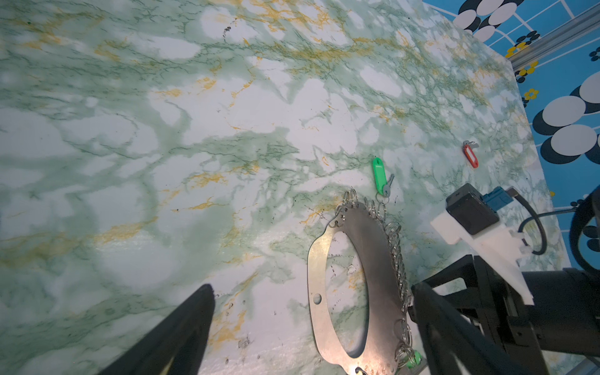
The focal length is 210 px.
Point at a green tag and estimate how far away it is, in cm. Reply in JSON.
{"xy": [378, 164], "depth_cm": 28.6}
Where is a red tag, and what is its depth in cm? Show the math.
Position in the image: (467, 150)
Edges: (465, 145), (476, 167)
Size in the image = sqrt((476 - 465)^2 + (167 - 145)^2) = 25 px
Actual size ≈ 4.6 cm
Distance = focal length * actual size / size in the image = 210 * 4.6 / 25 = 38.6 cm
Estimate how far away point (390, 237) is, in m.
0.270
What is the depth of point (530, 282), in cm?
18.3
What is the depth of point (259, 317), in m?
0.185
